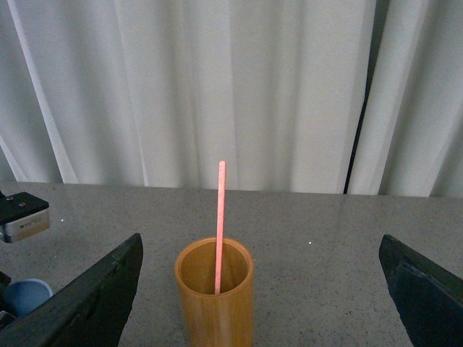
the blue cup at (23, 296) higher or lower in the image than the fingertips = Lower.
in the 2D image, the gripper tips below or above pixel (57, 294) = Above.
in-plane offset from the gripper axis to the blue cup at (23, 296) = Left: 0.235 metres, down: 0.197 metres.
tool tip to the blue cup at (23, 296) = 0.332 metres.
